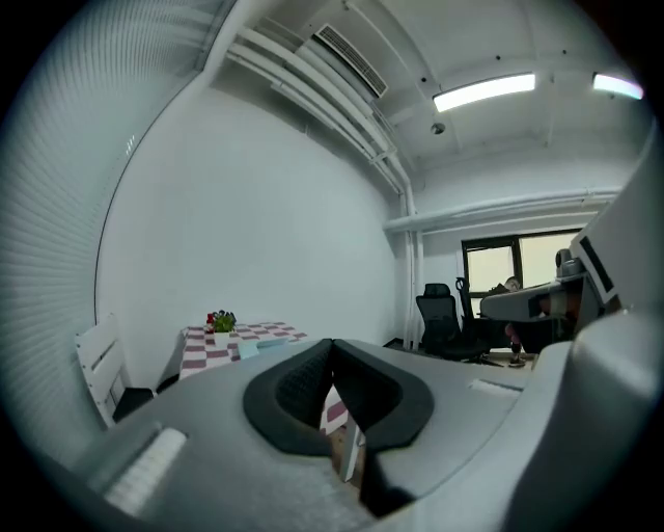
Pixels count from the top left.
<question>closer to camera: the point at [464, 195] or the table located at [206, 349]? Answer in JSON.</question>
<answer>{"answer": "table located at [206, 349]"}</answer>
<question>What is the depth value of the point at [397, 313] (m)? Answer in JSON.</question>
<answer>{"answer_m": 2.58}</answer>
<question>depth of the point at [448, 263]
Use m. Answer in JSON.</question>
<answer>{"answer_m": 2.12}</answer>
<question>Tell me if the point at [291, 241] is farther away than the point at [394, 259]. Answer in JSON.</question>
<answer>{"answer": false}</answer>
